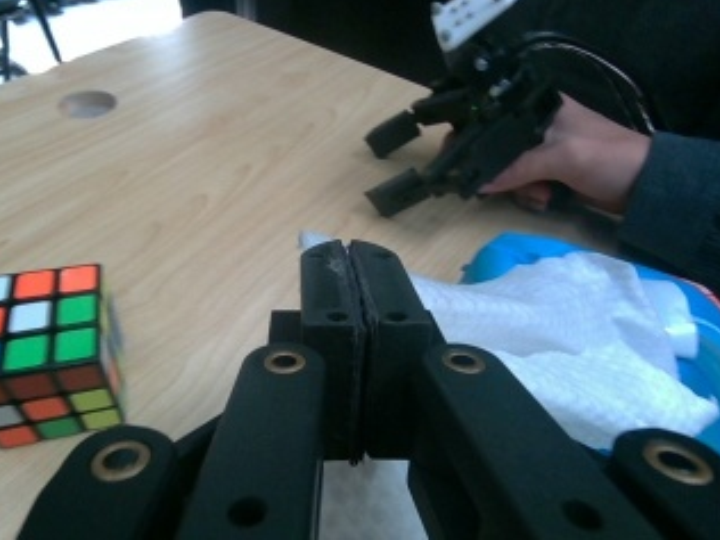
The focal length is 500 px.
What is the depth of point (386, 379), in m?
0.080
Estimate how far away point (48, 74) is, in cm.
46.6
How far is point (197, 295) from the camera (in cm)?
29.5
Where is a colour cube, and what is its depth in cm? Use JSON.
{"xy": [35, 377], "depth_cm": 19.3}
